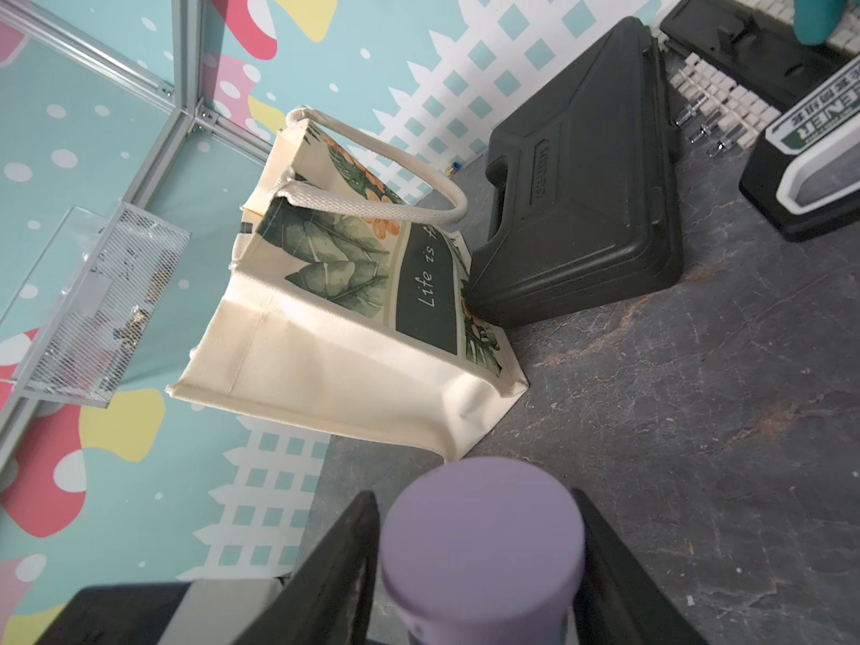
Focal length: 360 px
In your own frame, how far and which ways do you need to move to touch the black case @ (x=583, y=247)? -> 79 mm right, 9 mm up and 197 mm forward.
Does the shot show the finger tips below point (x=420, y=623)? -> No.
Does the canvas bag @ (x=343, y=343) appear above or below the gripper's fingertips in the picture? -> In the picture, the canvas bag @ (x=343, y=343) is above the gripper's fingertips.
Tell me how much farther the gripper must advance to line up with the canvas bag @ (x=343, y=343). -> 177 mm from the fingertips.
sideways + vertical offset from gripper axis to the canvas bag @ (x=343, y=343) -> You'd move 103 mm left and 57 mm down.
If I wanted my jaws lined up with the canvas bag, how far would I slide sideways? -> 103 mm left, more or less.
